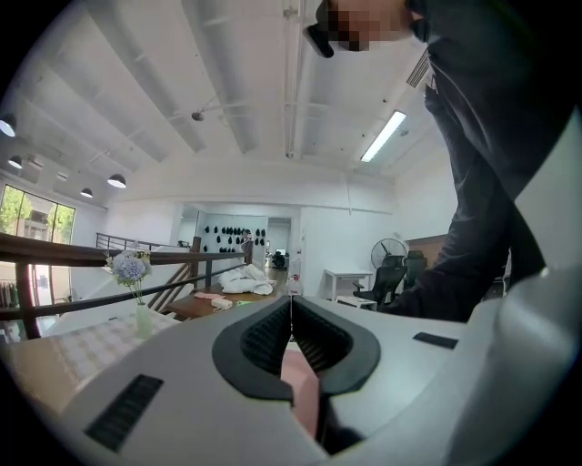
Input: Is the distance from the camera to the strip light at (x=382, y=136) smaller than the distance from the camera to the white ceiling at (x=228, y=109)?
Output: yes
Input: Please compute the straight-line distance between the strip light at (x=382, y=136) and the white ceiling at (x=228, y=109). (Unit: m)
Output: around 2.728m
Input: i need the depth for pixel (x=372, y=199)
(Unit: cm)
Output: around 321.2cm
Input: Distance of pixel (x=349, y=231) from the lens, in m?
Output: around 3.167m
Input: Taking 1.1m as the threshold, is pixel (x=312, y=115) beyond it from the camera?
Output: yes
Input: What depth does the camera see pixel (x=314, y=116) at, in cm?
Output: around 210.8cm
